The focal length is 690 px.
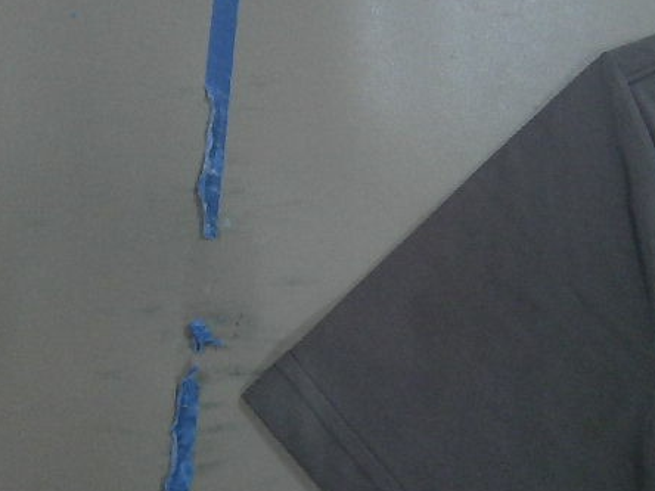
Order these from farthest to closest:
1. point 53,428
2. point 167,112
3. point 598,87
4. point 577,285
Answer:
point 598,87
point 577,285
point 167,112
point 53,428

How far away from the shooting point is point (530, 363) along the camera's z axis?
273 mm

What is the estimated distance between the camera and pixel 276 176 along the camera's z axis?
26.6cm

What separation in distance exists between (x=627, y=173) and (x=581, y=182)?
0.078 feet

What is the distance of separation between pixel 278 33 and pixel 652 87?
0.573 ft

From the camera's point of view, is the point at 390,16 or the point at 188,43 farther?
the point at 390,16

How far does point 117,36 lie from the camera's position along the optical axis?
0.263 metres

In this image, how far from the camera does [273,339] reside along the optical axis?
254mm

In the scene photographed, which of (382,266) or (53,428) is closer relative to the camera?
(53,428)

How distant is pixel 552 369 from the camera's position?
0.275m

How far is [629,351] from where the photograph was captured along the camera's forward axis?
283 mm

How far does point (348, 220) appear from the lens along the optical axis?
269mm

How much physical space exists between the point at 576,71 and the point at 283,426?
200 mm

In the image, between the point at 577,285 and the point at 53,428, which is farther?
the point at 577,285

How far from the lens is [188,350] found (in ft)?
0.810

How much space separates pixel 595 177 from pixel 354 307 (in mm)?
124

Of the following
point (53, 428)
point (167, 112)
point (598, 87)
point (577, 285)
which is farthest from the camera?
point (598, 87)

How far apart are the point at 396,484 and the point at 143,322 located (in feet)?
0.356

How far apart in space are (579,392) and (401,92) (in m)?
0.142

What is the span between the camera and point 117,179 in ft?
0.829

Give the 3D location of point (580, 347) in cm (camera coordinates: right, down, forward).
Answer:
(10.3, 4.2, 27.9)

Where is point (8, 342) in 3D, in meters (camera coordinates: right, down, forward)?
(-0.107, 0.033, 0.235)

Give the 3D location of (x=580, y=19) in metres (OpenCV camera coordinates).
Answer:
(0.117, -0.104, 0.310)
